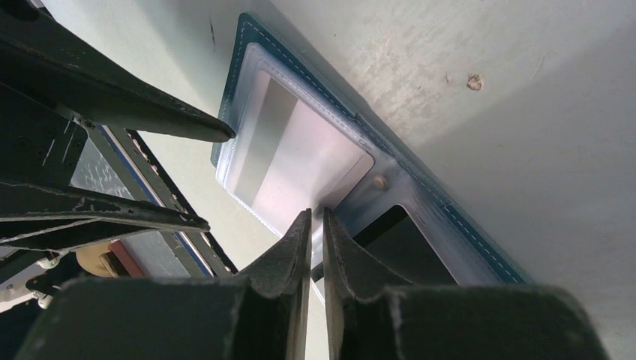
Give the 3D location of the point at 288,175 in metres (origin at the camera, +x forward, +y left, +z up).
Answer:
(0.141, 0.014, 0.002)

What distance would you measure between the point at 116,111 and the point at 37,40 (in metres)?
0.03

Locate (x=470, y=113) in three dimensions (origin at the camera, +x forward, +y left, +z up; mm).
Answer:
(90, -42, 19)

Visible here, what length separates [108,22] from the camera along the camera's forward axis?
0.692 ft

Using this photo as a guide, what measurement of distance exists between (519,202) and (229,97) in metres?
0.12

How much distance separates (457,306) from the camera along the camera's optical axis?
1.24 inches

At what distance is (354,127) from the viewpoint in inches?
4.36

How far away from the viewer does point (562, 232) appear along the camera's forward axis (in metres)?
0.09

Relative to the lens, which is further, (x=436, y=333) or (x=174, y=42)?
(x=174, y=42)

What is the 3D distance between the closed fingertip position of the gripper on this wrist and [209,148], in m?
0.10

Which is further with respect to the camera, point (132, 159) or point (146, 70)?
point (132, 159)

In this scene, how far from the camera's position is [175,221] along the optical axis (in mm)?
128

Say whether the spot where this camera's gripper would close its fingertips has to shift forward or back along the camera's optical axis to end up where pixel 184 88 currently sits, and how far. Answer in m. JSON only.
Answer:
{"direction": "forward", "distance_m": 0.038}

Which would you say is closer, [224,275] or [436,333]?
[436,333]

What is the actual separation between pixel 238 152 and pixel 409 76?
8.9 centimetres

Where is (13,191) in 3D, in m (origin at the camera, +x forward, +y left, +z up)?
(0.104, 0.100, -0.004)

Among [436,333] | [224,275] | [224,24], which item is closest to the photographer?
[436,333]

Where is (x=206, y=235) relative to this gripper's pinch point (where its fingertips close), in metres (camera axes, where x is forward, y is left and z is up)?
(0.142, 0.101, -0.033)

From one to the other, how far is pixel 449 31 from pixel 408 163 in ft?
0.14

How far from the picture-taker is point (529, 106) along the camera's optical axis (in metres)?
0.08

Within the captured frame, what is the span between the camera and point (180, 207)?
295mm

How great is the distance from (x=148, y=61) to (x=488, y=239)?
0.21 metres

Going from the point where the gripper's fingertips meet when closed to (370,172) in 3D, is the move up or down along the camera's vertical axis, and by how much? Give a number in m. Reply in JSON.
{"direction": "up", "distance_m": 0.020}

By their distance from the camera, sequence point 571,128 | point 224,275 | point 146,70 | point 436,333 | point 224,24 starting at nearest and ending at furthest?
point 436,333
point 571,128
point 224,24
point 146,70
point 224,275

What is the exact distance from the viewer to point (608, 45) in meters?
0.07

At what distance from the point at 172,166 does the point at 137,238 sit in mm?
302

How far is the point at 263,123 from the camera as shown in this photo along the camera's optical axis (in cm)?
13.3
